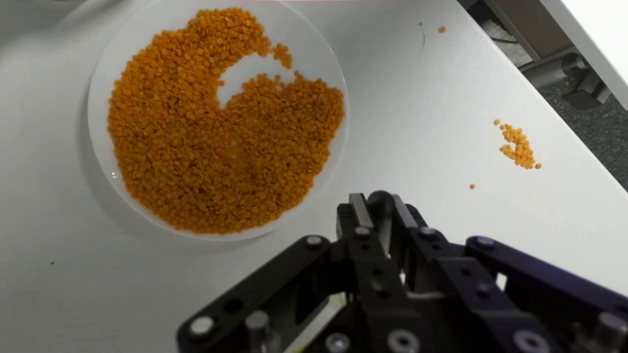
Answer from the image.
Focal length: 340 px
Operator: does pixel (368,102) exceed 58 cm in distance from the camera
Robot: no
